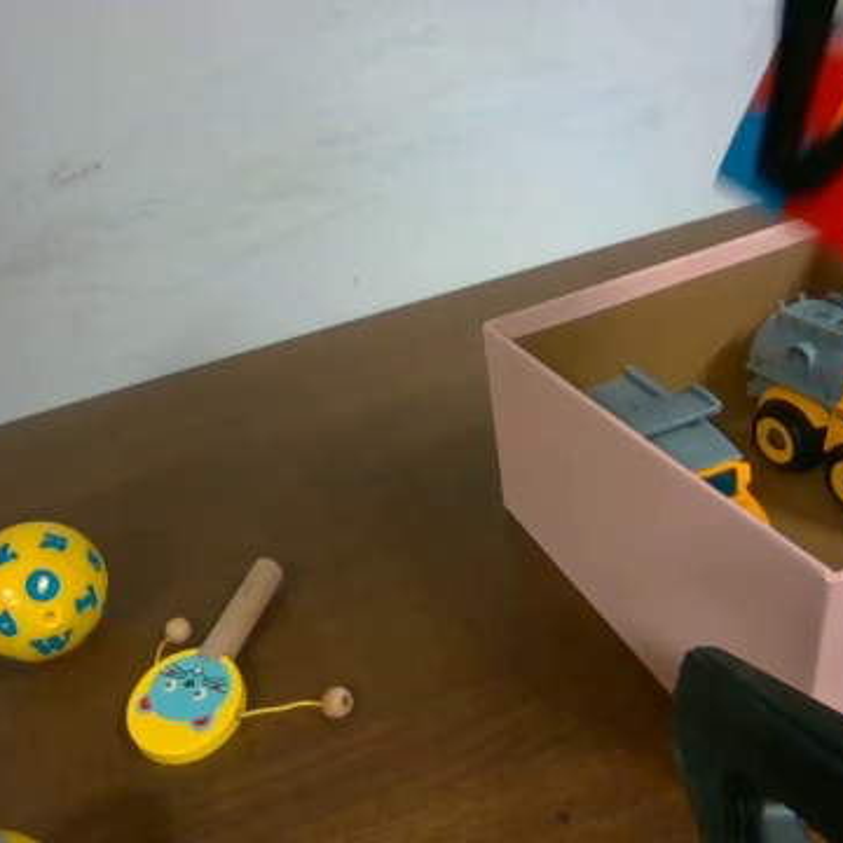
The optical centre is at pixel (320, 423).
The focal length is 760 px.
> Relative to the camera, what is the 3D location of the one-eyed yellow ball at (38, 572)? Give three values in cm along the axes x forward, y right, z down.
(33.1, -12.2, 6.5)
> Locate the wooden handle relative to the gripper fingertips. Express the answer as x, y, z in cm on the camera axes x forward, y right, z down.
(25.1, -3.2, 5.0)
